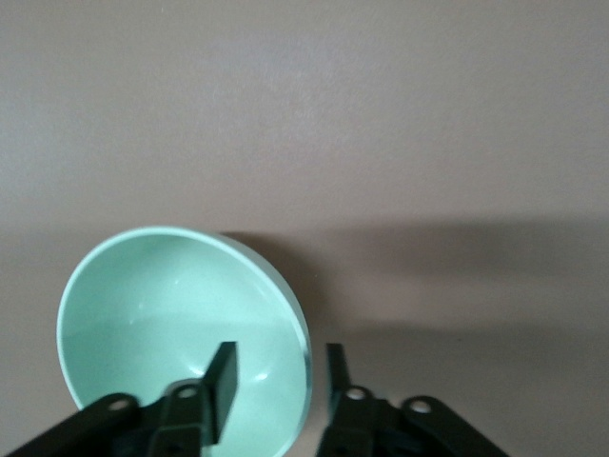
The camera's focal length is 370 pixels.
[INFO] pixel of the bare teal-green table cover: not in the image
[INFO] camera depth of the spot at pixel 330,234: 8.1 inches
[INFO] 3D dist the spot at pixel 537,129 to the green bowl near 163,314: 8.7 inches
